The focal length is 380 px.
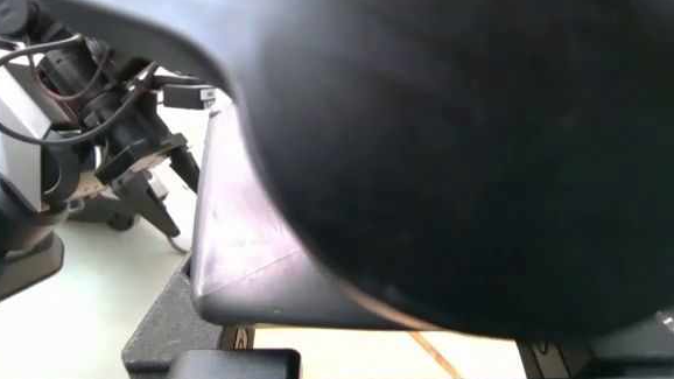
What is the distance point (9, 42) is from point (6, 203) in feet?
0.548

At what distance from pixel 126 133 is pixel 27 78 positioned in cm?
10.1

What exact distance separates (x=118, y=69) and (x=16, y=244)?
24.9cm

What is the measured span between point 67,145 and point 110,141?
0.128 feet

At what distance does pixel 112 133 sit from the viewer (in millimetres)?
378

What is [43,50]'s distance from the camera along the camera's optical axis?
347mm

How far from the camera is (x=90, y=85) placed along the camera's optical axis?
362mm

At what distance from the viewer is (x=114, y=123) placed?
0.376 m

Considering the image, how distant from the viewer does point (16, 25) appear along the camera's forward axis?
1.138ft

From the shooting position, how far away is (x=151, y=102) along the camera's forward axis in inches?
15.35

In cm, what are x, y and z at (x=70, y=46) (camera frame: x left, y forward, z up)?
(25.5, 35.9, 13.7)

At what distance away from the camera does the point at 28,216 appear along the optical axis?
1.359 feet

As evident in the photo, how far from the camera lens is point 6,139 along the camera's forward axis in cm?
36.9

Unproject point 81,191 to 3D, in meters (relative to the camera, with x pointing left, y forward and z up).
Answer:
(0.278, 0.409, -0.002)

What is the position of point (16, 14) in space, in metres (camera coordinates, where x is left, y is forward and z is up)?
(0.295, 0.346, 0.161)

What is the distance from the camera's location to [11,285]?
447 millimetres

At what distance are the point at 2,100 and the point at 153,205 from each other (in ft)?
0.545

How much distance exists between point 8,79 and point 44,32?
0.057 metres
